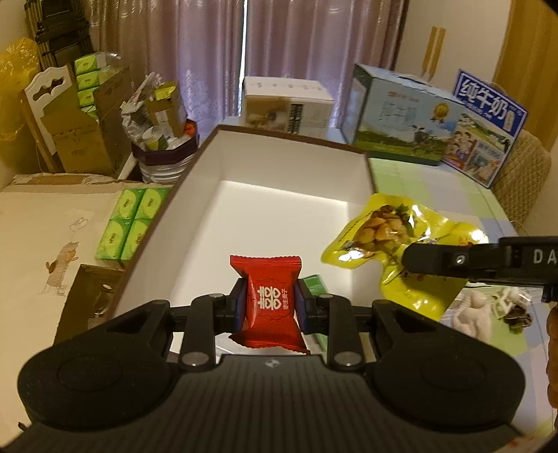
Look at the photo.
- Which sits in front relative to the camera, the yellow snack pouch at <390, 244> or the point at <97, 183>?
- The yellow snack pouch at <390, 244>.
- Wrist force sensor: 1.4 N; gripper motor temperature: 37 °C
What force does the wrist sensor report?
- The wrist force sensor reports 1.4 N.
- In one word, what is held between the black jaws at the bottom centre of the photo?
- Packet
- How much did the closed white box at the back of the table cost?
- I can't tell its price from the photo.
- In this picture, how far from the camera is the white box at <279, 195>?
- 0.448 metres.
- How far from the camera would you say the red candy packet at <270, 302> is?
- 0.120 metres.
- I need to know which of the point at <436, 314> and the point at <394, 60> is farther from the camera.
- The point at <394, 60>.
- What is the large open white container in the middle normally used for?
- Holding or storing things
